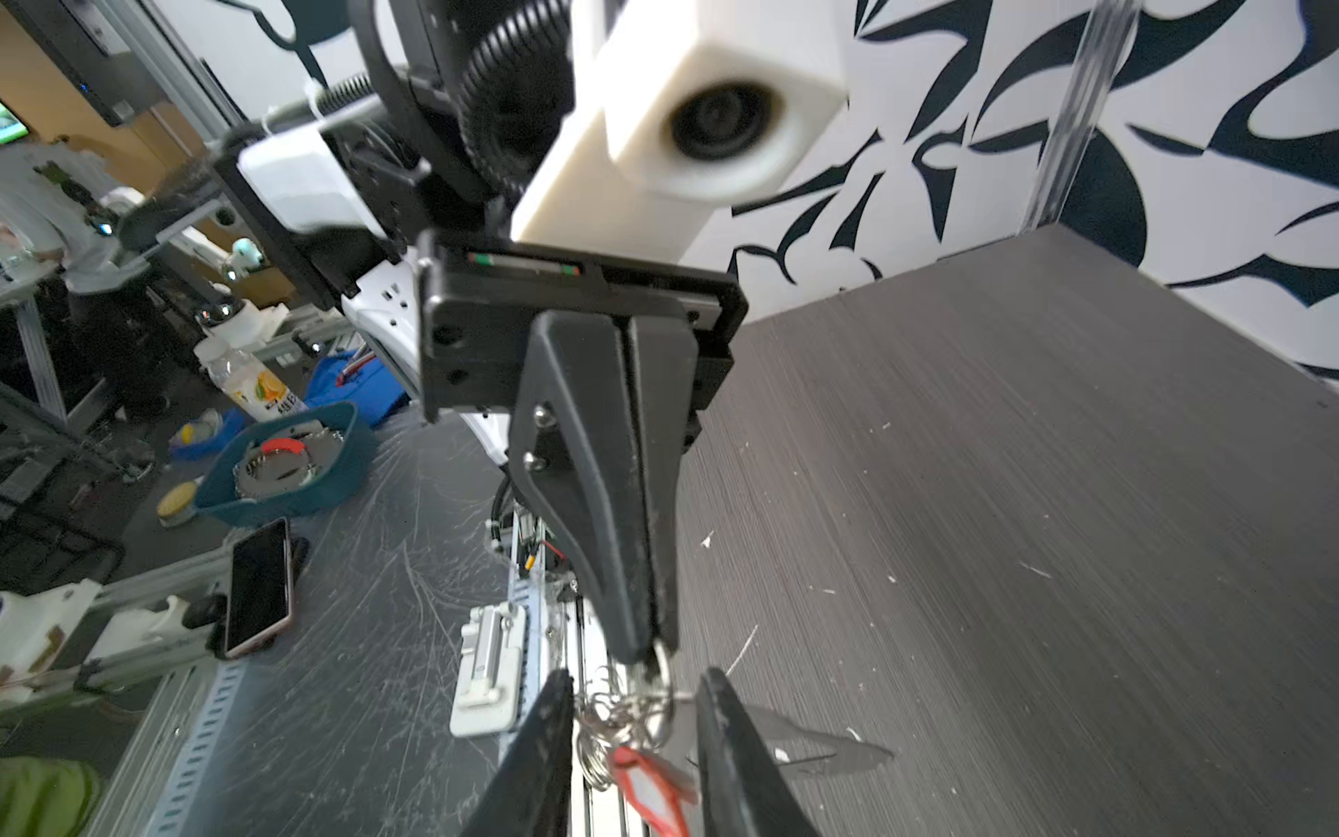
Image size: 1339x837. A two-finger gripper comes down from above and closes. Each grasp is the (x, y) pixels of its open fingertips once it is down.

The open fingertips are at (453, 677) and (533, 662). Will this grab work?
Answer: Yes

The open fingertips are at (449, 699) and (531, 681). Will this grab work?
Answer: Yes

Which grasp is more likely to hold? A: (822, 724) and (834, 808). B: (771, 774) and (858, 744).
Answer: B

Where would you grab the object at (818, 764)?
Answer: [[789, 776], [845, 755]]

